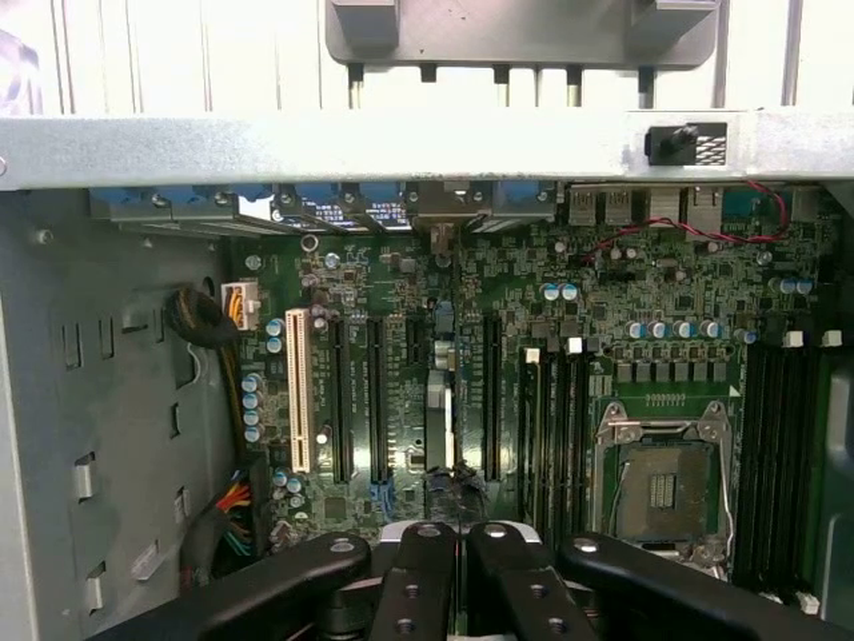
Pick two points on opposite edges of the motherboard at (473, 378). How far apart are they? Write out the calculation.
Actual span: about 27.3 cm
Endpoints: (243, 376), (749, 382)
Span in pixels = sqrt((749 - 243)^2 + (382 - 376)^2) = 506 px
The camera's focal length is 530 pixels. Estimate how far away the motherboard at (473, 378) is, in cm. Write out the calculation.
Depth = focal length * actual span / span in pixels = 530 * 27.3 / 506 = 28.6 cm
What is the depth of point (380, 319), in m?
0.28
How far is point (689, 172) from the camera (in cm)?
12.6
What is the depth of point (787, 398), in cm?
28.2
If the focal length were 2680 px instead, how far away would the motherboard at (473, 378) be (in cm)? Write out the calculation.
Depth = focal length * actual span / span in pixels = 2680 * 27.3 / 506 = 144.6 cm
